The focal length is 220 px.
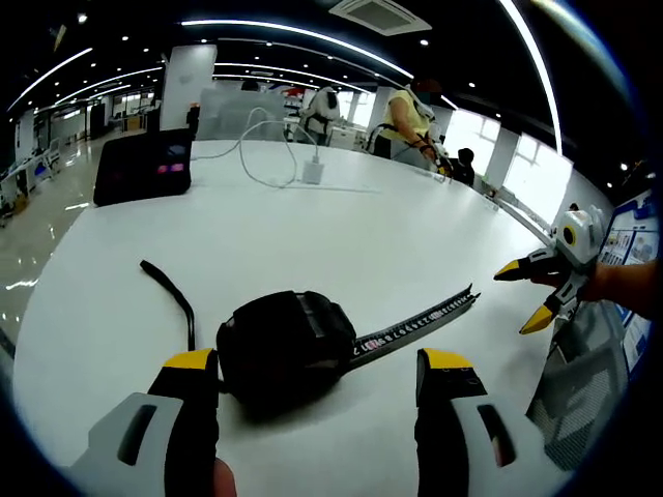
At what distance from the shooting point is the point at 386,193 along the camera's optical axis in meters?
0.634

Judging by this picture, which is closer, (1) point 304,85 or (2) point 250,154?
(2) point 250,154

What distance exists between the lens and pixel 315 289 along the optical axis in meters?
0.249

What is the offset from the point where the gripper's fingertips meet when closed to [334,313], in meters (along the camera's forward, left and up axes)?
(0.005, -0.001, 0.024)

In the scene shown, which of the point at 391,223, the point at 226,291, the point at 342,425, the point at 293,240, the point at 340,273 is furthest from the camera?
the point at 391,223

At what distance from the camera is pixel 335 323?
0.113m

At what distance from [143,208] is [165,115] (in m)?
4.743

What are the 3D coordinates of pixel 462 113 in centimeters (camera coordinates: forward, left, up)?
(410.1, -364.3, 368.6)

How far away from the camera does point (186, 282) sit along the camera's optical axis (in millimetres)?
209

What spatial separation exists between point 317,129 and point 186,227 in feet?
8.758

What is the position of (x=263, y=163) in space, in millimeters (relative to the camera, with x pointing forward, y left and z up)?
(620, 190, 275)

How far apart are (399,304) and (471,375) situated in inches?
7.37

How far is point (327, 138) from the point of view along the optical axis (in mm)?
2649

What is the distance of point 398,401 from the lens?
154mm

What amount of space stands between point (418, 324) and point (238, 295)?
0.643 feet

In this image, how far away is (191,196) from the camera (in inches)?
14.22

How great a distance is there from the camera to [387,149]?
4.522ft

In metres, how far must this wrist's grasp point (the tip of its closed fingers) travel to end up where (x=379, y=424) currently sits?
0.094

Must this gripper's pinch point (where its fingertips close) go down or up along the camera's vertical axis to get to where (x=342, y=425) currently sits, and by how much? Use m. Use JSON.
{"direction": "down", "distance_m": 0.076}

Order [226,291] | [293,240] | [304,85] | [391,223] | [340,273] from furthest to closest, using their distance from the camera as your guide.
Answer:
[304,85]
[391,223]
[293,240]
[340,273]
[226,291]

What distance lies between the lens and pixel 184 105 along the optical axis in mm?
2999

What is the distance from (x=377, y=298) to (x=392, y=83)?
658.5 centimetres

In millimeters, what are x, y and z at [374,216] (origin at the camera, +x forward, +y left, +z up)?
(455, -104, 75)

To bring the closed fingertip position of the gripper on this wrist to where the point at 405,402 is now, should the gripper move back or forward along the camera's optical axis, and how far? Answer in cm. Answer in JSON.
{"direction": "forward", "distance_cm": 3.7}

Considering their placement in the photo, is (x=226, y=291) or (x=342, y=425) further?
(x=226, y=291)

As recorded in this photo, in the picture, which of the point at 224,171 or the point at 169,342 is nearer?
the point at 169,342

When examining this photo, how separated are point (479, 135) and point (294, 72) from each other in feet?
17.194
